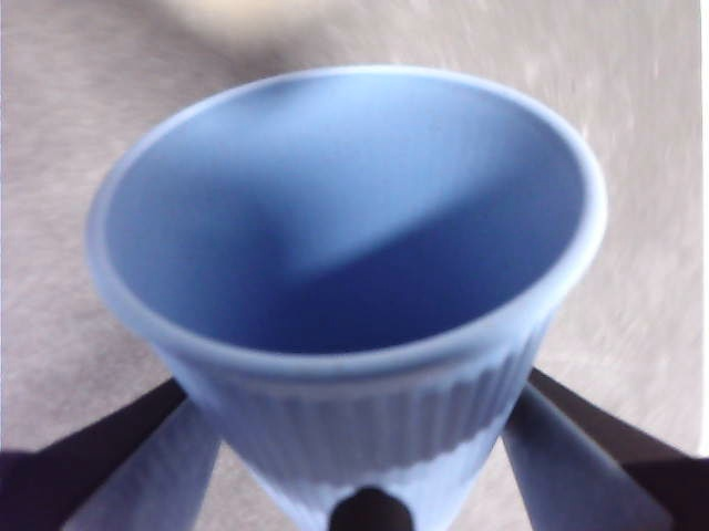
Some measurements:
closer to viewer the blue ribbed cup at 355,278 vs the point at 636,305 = The blue ribbed cup at 355,278
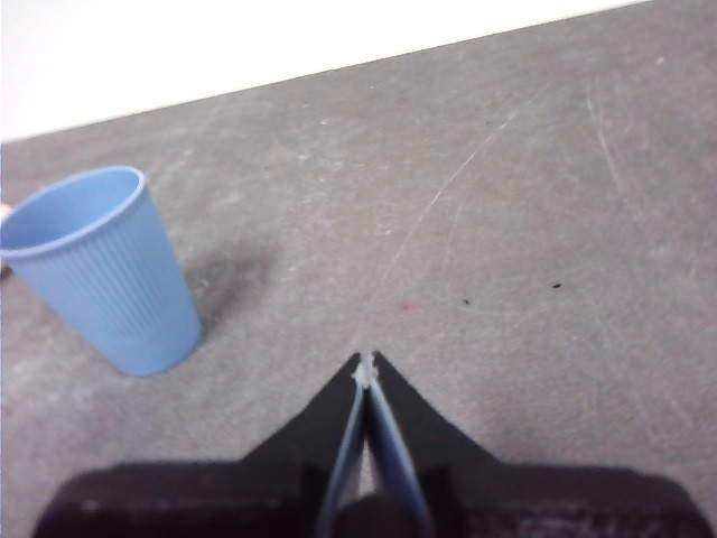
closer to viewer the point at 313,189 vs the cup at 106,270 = The cup at 106,270
